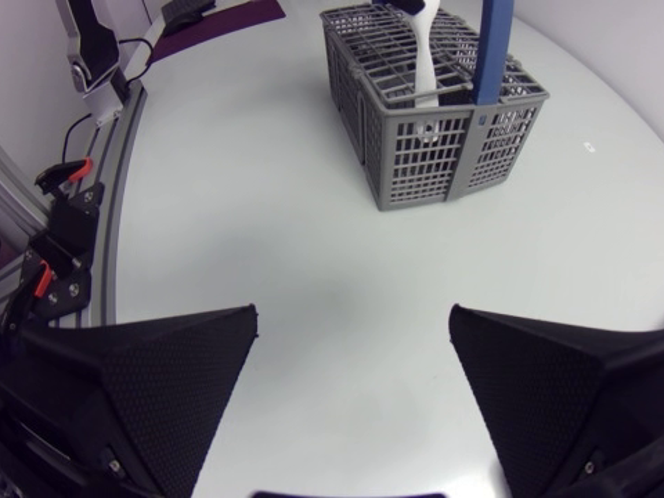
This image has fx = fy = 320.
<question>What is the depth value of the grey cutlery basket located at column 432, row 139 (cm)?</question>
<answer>20.1</answer>
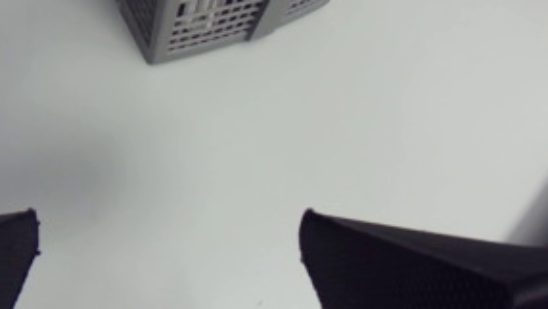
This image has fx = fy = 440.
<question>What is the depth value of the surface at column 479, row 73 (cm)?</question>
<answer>34.6</answer>
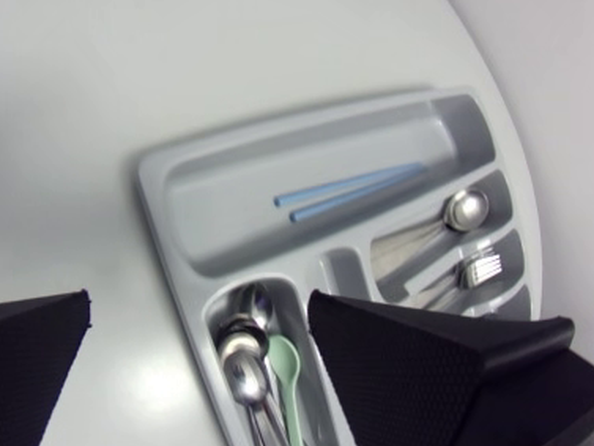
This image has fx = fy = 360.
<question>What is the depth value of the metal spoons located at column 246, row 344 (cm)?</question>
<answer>21.7</answer>
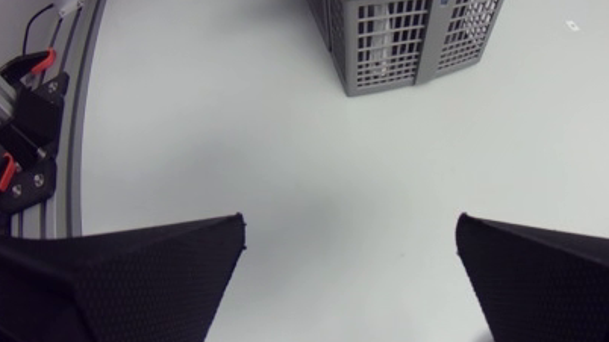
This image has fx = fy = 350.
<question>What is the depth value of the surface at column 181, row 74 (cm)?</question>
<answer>34.9</answer>
